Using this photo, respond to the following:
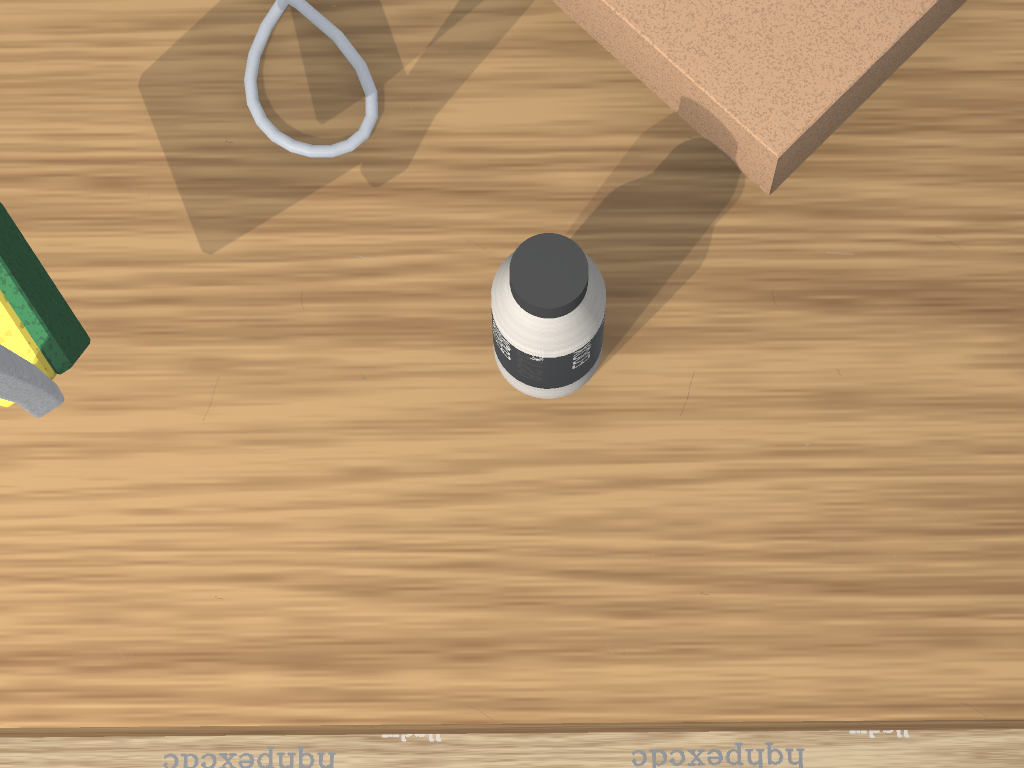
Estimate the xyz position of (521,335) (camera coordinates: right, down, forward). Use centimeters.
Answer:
(0.4, -1.9, 105.3)

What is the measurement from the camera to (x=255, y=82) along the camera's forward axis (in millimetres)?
1157

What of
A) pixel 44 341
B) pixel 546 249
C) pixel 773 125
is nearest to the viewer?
pixel 44 341

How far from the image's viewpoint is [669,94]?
1145 mm

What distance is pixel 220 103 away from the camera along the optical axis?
115.9 centimetres

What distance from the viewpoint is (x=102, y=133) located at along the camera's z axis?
3.793ft

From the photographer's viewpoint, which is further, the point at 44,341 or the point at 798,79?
the point at 798,79

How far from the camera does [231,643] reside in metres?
1.10

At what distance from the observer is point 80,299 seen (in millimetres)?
1136

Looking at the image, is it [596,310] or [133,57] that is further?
[133,57]

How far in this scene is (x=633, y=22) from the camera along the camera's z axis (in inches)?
44.01

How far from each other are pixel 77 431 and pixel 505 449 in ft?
0.57

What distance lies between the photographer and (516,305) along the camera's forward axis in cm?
104.5

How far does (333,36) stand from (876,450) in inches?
11.34

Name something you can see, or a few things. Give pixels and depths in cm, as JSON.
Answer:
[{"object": "bottle", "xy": [548, 316], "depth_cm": 103.8}]

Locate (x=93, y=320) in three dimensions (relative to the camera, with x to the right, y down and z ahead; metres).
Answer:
(-0.173, -0.026, 1.134)

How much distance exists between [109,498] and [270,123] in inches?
6.79

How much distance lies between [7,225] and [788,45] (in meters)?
0.34
